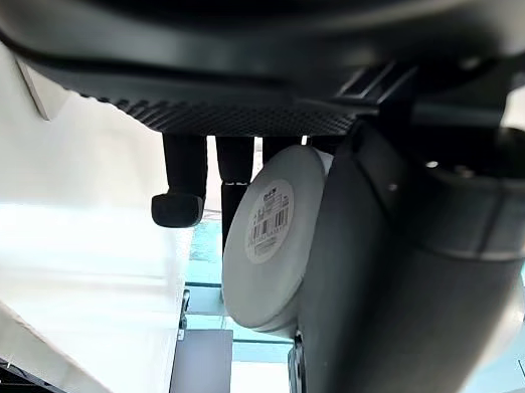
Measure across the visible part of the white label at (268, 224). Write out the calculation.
True size ≈ 2.8 cm
Edge pixels: (256, 262), (283, 180)
Size in the image = √((283 − 256)² + (262 − 180)²) = 86 px
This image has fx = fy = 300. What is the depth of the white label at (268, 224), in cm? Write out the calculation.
Depth = focal length × true size / size in the image = 300 × 2.8 / 86 = 9.8 cm
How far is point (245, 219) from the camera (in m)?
0.110
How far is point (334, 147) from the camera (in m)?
0.108
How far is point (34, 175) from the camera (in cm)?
13.6
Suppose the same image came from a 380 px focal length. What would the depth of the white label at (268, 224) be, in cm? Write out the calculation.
Depth = focal length × true size / size in the image = 380 × 2.8 / 86 = 12.4 cm
